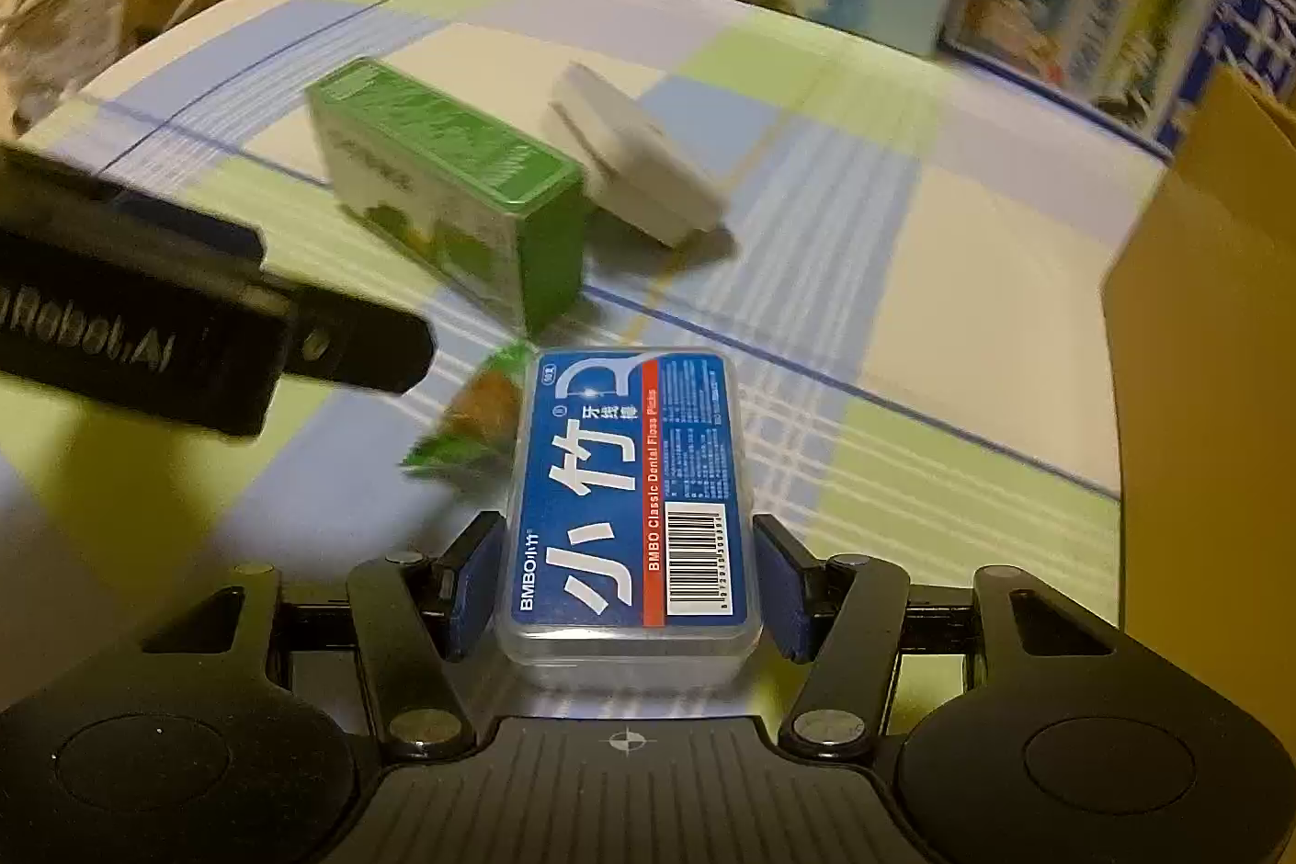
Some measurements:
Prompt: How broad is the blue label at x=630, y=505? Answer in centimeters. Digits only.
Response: 4.2

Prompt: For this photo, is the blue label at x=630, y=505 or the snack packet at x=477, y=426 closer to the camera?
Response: blue label

